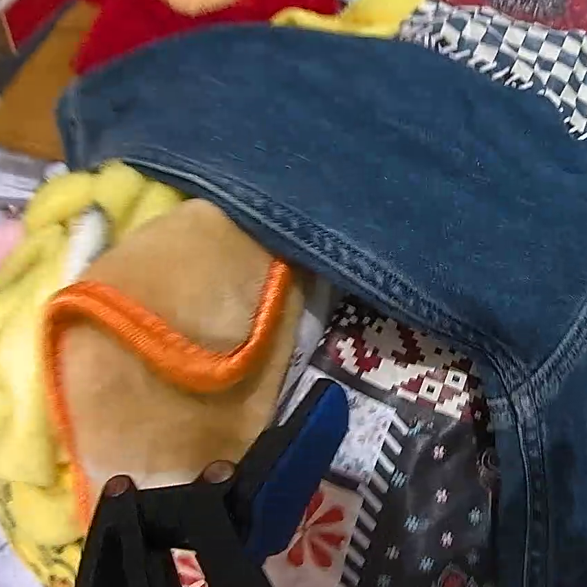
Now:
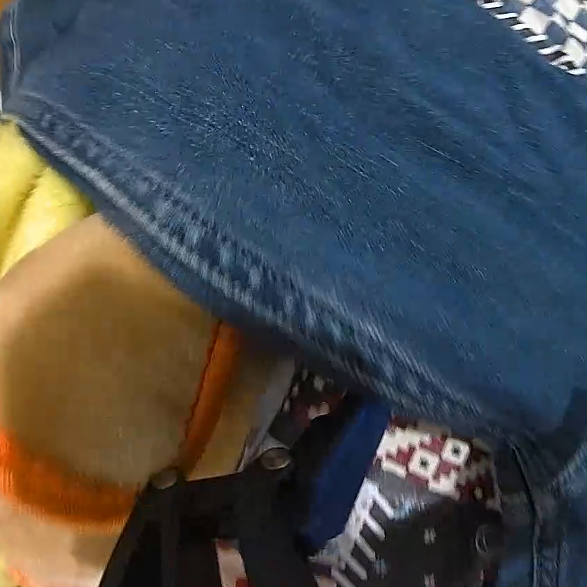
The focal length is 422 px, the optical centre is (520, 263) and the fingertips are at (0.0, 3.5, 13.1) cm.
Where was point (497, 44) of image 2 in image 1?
[450, 76]
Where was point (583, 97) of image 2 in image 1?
[527, 103]
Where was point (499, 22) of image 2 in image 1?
[456, 61]
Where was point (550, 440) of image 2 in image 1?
[523, 352]
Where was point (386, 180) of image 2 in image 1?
[381, 176]
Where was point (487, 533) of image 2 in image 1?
[490, 454]
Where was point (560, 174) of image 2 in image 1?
[517, 162]
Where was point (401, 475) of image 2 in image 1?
[412, 400]
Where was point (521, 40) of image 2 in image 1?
[475, 72]
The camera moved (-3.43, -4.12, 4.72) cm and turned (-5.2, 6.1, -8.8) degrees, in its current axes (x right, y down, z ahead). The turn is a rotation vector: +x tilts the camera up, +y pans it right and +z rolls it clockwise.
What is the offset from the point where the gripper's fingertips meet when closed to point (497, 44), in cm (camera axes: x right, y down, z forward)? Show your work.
Match in image 1: (450, 76)
Lens distortion: large, but it mostly cancels out here
Corrected for the turn = (450, 76) rotated by (5.2, -6.1, 8.8) degrees = (433, 11)
Disparity in x = 433 - 497 = -64 px
Pixels from centre = 433 - 520 = -87 px
Depth = (focal length * move right - pixels from centre * move ahead) / disparity = (422 * (-3.43) - (-87) * 4.72) / (-64) = (-1447.46 - (-410.64)) / (-64) = -1036.82 / (-64) = 16.2 cm
Right of the camera ≈ -1.0 cm
Down from the camera ≈ -9.3 cm
Offset = (right, down, depth) - fingertips = (-1.0, -9.3, 16.2) - (0.0, 3.5, 13.1) = (-1.0, -12.8, 3.1) cm
Between the fingers? no
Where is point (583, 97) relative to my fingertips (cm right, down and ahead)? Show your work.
Match in image 1: (527, 103)
Lens distortion: small
Corrected for the turn = (527, 103) rotated by (5.2, -6.1, 8.8) degrees = (510, 57)
Disparity in x = 510 - 583 = -73 px
Pixels from centre = 510 - 520 = -10 px
Depth = (focal length * move right - pixels from centre * move ahead) / disparity = (422 * (-3.43) - (-10) * 4.72) / (-73) = (-1447.46 - (-47.2)) / (-73) = -1400.26 / (-73) = 19.2 cm
Right of the camera ≈ 3.0 cm
Down from the camera ≈ -8.0 cm
Offset = (right, down, depth) - fingertips = (3.0, -8.0, 19.2) - (0.0, 3.5, 13.1) = (3.0, -11.5, 6.1) cm
Between the fingers? no
